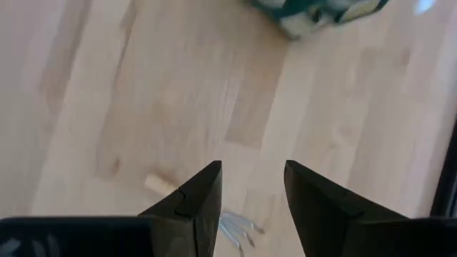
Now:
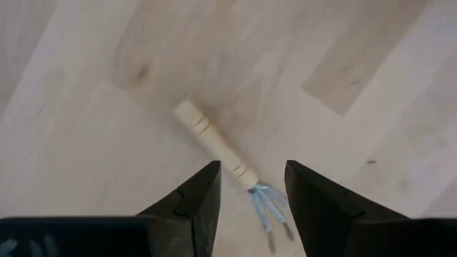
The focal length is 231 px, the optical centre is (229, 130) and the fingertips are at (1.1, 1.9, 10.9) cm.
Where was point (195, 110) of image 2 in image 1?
[157, 178]
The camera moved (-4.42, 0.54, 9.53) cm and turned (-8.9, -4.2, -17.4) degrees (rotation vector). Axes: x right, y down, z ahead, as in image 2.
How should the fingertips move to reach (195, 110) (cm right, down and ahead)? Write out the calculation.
In image 1: (157, 178)
Lens distortion: small
Without the rotation = (157, 178) rotated by (8.9, 4.2, 17.4) degrees = (170, 121)
Shift in x = 170 - 195 = -25 px
Pixels from centre = 170 - 229 = -59 px
Depth = (focal length * move right - pixels from centre * move ahead) / shift = (231 * (-4.42) - (-59) * 9.53) / (-25) = (-1021.02 - (-562.27)) / (-25) = -458.75 / (-25) = 18.4 cm
Right of the camera = (x - centre x) * depth / focal length = (195 - 229) * 18.4 / 231 = -2.7 cm
Down from the camera = (y - centre y) * depth / focal length = (110 - 130) * 18.4 / 231 = -1.6 cm
Offset = (right, down, depth) - fingertips = (-2.7, -1.6, 18.4) - (1.1, 1.9, 10.9) = (-3.8, -3.5, 7.5) cm
Between the fingers? no
